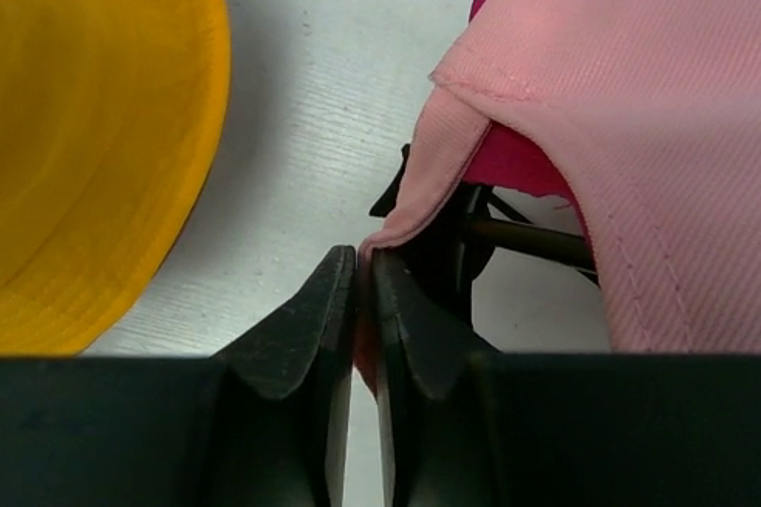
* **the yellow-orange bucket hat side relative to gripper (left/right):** Left.
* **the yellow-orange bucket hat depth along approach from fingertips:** 3.2cm.
